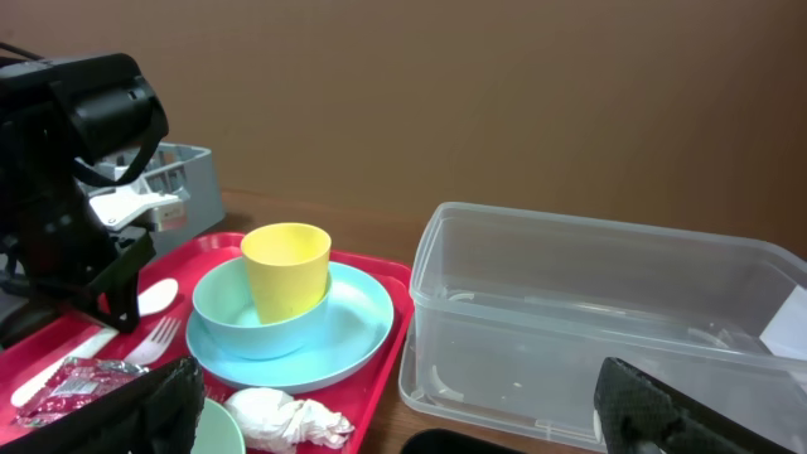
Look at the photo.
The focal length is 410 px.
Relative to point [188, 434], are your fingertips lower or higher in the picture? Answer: higher
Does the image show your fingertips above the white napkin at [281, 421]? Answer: yes
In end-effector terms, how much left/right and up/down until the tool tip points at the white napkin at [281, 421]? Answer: 7.7 centimetres left; 15.5 centimetres down
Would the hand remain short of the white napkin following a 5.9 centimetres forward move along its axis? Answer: yes
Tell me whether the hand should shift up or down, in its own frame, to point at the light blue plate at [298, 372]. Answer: down
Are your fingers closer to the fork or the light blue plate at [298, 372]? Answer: the light blue plate
